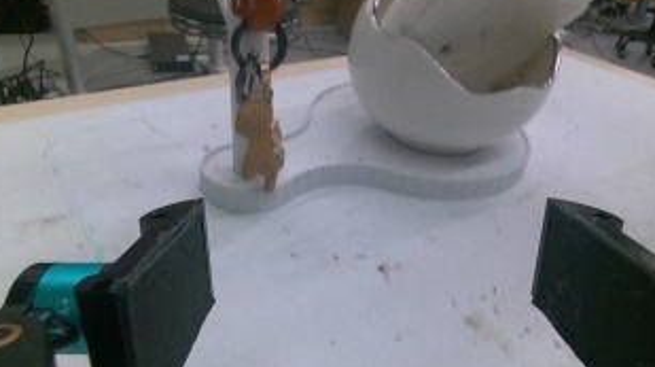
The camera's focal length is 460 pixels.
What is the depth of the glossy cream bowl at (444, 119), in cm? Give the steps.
Real size ≈ 12.3 cm
Edge pixels: (352, 36), (534, 113)
Apparent size = √((534 - 352)² + (113 - 36)²) = 198 px
Depth = focal length · real size / apparent size = 460 · 12.3 / 198 = 28.6 cm
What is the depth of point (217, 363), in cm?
18.6
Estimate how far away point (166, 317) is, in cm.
8.1
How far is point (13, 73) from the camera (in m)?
1.82
